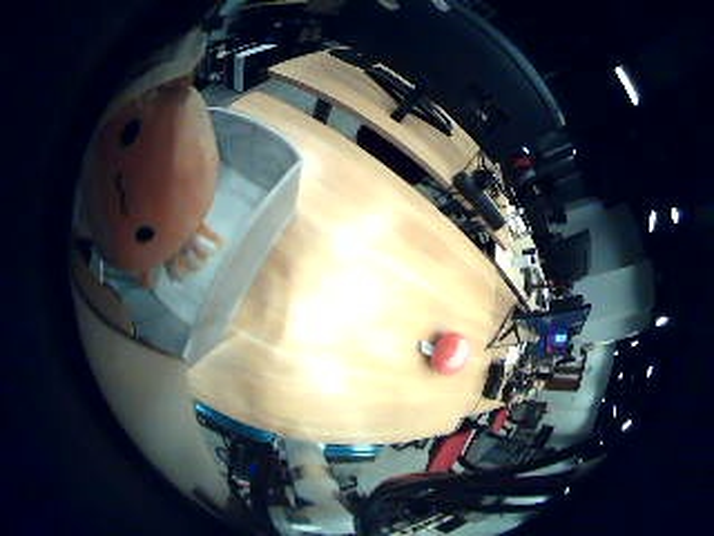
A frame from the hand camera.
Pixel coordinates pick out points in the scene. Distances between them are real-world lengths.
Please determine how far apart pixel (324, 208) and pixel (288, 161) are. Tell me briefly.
Going straight from pixel (324, 208) to pixel (288, 161) covers 158 millimeters.
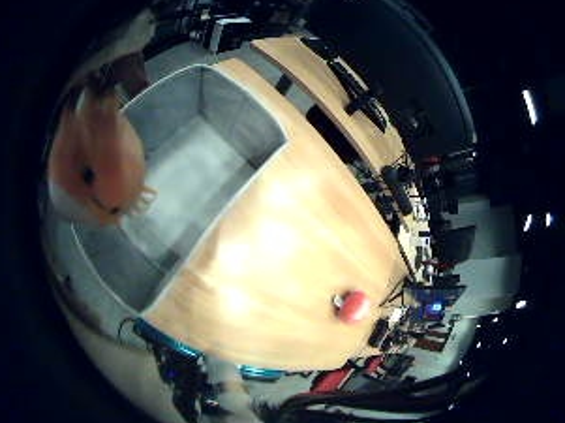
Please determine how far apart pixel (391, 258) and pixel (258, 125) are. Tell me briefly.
Going straight from pixel (391, 258) to pixel (258, 125) covers 853 millimeters.
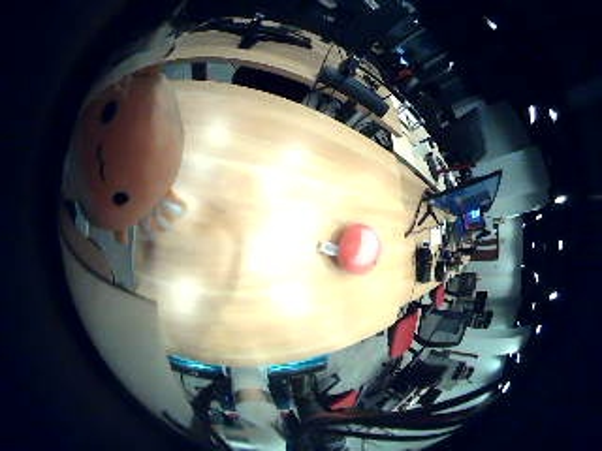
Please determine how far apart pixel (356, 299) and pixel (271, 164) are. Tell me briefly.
Going straight from pixel (356, 299) to pixel (271, 164) covers 444 millimeters.
